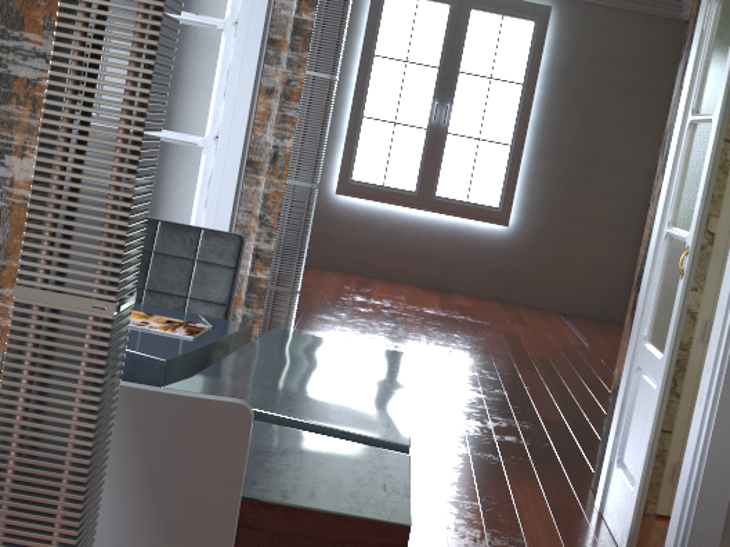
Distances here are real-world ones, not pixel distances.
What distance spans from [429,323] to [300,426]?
6.21 metres

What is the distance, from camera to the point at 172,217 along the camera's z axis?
491 centimetres

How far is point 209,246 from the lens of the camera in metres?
3.99

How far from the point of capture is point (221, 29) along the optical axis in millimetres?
4471

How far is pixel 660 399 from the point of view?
4.26m

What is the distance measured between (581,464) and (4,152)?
453 cm

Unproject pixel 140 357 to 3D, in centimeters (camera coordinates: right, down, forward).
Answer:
(-57, 21, 318)

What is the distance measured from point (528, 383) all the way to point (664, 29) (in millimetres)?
4791

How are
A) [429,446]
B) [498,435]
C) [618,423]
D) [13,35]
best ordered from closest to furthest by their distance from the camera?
[13,35], [618,423], [429,446], [498,435]

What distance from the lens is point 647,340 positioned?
4.65 m

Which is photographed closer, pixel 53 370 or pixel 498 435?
pixel 53 370

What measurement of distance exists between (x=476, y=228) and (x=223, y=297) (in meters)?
7.28

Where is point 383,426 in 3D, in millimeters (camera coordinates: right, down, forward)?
(45, 358, 2870)

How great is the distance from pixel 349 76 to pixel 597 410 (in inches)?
198

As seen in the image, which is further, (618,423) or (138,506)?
(618,423)

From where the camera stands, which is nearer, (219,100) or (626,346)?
(219,100)

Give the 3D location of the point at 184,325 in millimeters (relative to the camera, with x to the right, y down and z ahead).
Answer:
(-527, 152, 3635)

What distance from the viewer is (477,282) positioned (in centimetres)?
1113

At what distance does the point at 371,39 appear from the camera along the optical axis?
10.8 meters

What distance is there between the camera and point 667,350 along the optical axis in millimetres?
4256

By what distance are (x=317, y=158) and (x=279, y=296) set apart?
0.52m

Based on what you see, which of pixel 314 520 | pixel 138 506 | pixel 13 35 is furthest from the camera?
pixel 314 520

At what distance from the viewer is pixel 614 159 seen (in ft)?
36.0
